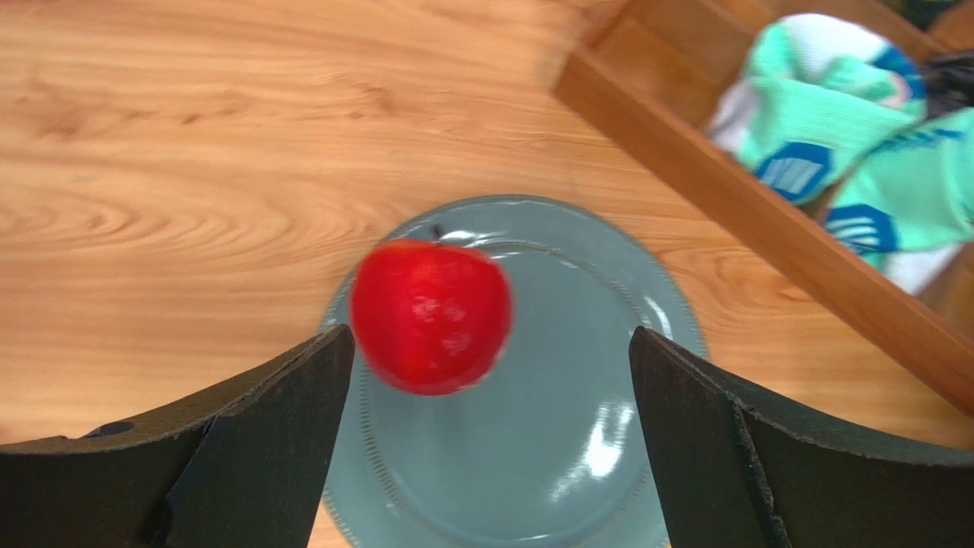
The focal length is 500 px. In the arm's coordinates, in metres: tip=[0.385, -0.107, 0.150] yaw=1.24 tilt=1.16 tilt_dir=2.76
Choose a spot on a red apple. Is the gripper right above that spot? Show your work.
Red apple: pixel (431, 290)
Going straight down, the gripper lands at: (471, 365)
Offset right in the image ≈ -0.019 m
Offset up in the image ≈ 0.028 m
Image right, in the arm's axes = (cos(yaw), sin(yaw)) = (cos(1.24), sin(1.24)) = (0.325, 0.946)
Image up, in the arm's axes = (-sin(yaw), cos(yaw)) = (-0.946, 0.325)
Move = offset right × image right + offset up × image up = -0.019 × (0.325, 0.946) + 0.028 × (-0.946, 0.325) = (-0.033, -0.009) m
Goal = tip + move = (0.385, -0.107) + (-0.033, -0.009) = (0.352, -0.116) m
Length of the move = √((-0.033)² + (-0.009)²) = 0.034 m
Lined up (within 0.02 m)? 0.034 ≥ 0.02, so no
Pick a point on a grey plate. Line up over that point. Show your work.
Grey plate: pixel (502, 465)
Going straight down, the gripper lands at: (471, 365)
Offset right in the image ≈ 0.024 m
Offset up in the image ≈ -0.047 m
Image right, in the arm's axes = (cos(yaw), sin(yaw)) = (cos(1.24), sin(1.24)) = (0.325, 0.946)
Image up, in the arm's axes = (-sin(yaw), cos(yaw)) = (-0.946, 0.325)
Move = offset right × image right + offset up × image up = 0.024 × (0.325, 0.946) + (-0.047) × (-0.946, 0.325) = (0.052, 0.007) m
Goal = tip + move = (0.385, -0.107) + (0.052, 0.007) = (0.437, -0.100) m
Length of the move = √(0.052² + 0.007²) = 0.052 m
Already lined up (within 0.02 m)? 0.052 ≥ 0.02, so no
